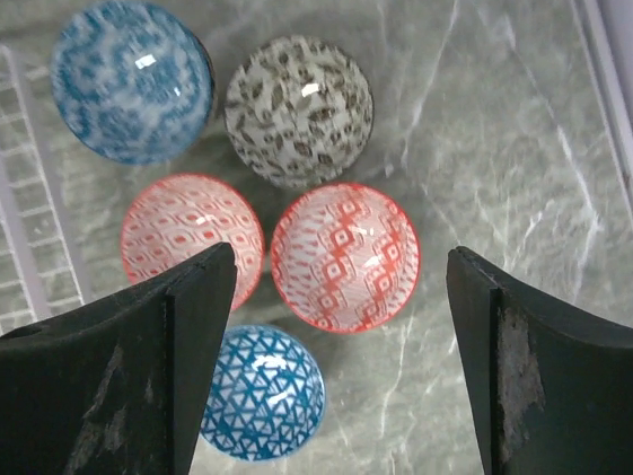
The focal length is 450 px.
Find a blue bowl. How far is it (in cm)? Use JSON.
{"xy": [131, 79], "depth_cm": 36.7}
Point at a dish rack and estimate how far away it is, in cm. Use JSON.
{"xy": [38, 280], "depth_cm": 31.4}
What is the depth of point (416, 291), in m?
0.408
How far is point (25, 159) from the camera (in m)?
0.411
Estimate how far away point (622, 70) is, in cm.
40.1
